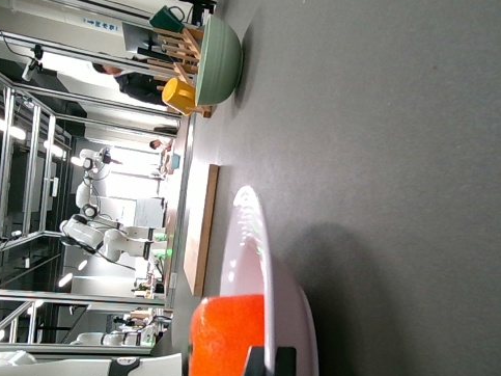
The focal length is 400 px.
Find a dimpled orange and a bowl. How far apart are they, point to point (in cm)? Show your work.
Dimpled orange: pixel (226, 323), depth ≈ 20.6 cm
Bowl: pixel (221, 58), depth ≈ 56.2 cm
Difference across the image ≈ 30.0 cm
Depth difference = 56.2 − 20.6 = 35.6 cm
Straight-line distance = √(difference across the image² + depth difference²) = √(30.0² + 35.6²) = 46.6 cm
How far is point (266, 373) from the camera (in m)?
0.143
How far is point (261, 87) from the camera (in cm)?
44.5
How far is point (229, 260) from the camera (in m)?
0.302
